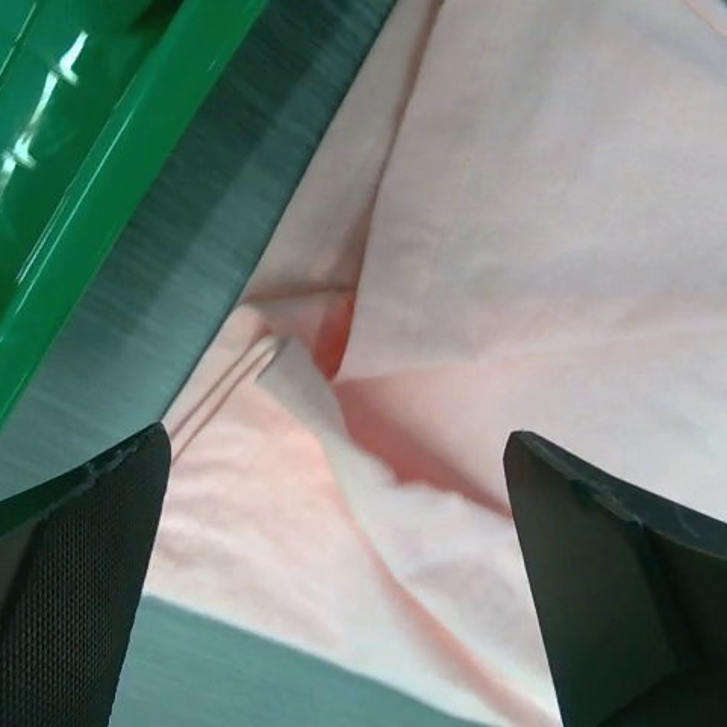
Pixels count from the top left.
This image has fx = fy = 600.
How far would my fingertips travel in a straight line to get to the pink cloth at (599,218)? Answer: 4.9in in a straight line.
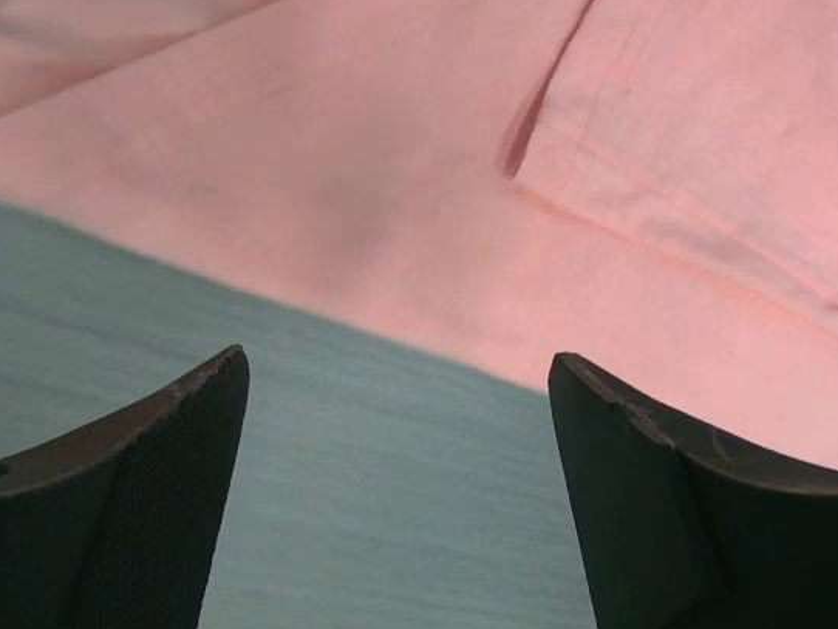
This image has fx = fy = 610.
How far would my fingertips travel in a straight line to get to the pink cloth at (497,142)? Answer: 4.3in in a straight line.
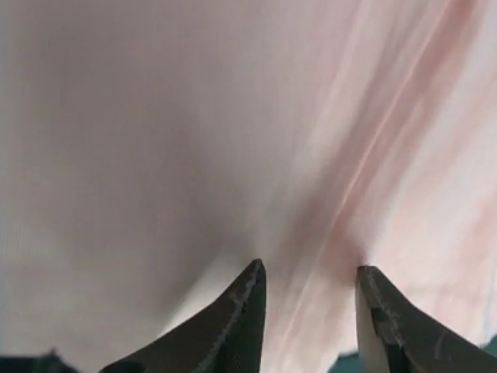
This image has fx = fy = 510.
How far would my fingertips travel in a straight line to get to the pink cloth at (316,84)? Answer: 2.1in in a straight line.
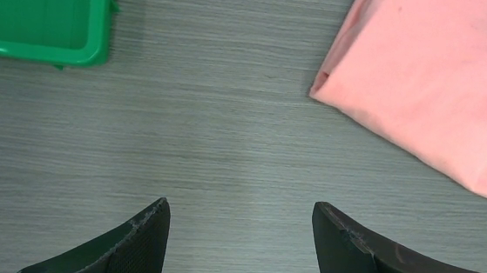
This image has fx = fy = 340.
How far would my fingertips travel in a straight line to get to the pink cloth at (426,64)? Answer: 10.9in in a straight line.
